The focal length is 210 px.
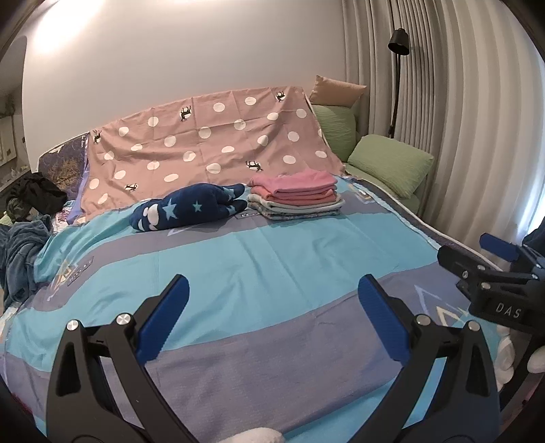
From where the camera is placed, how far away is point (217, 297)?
0.32m

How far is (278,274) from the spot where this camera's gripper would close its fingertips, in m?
0.25

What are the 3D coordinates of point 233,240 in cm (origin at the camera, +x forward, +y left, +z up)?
(45.9, 8.9, -5.3)

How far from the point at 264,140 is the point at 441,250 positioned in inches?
42.67

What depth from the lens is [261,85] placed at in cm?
120.8

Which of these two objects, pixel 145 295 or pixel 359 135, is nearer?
pixel 145 295

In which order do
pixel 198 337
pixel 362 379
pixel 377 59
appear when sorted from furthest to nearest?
1. pixel 377 59
2. pixel 198 337
3. pixel 362 379

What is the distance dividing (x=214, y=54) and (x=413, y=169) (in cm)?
137.6

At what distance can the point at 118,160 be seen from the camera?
91.5 cm

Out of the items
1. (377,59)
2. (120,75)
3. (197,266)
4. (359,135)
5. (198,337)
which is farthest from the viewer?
(359,135)

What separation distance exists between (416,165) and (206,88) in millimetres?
1301

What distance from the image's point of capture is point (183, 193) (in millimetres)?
514

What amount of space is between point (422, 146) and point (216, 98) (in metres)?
1.28

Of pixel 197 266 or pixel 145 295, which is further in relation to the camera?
pixel 197 266

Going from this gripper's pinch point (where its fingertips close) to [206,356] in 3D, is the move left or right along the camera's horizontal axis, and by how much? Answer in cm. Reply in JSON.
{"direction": "left", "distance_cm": 8.9}

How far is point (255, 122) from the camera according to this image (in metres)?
1.14

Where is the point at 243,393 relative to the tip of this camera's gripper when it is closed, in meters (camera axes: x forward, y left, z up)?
(0.053, 0.037, -0.179)

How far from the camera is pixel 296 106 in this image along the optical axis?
1212 millimetres

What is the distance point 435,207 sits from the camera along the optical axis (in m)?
1.03

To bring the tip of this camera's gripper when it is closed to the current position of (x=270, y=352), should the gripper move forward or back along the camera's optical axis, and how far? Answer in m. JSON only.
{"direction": "forward", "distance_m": 0.107}

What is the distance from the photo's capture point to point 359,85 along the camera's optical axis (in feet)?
4.01

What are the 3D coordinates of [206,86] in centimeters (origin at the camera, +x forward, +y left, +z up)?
(109.6, 42.7, 82.6)

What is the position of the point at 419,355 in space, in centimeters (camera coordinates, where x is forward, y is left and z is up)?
(4.6, -4.9, -4.7)

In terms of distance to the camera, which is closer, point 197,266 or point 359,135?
point 197,266

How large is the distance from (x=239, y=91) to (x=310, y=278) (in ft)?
4.02

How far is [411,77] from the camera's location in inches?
33.41

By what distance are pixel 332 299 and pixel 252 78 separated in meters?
1.38
